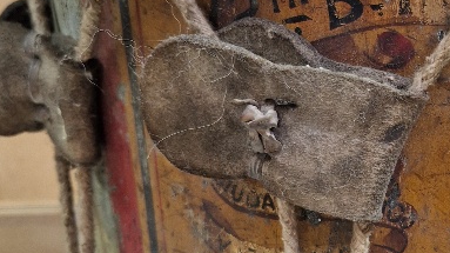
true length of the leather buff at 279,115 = 0.110 meters
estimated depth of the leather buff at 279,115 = 0.486 meters
